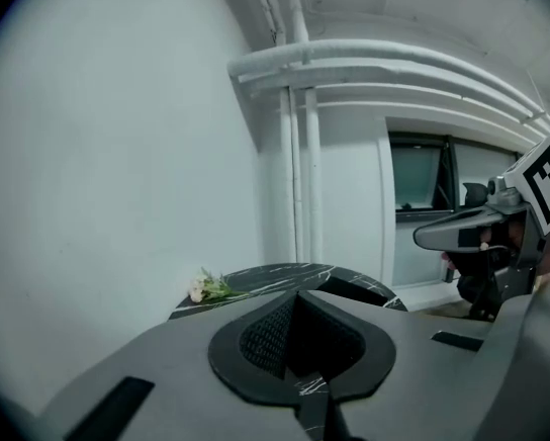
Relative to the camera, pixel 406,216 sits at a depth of 1162 millimeters.
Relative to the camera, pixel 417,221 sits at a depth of 1132 millimeters.
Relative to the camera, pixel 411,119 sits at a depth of 833 millimeters.
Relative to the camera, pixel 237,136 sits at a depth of 924 millimeters.
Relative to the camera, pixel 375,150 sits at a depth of 959 millimeters.
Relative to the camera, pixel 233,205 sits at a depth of 908 millimeters.
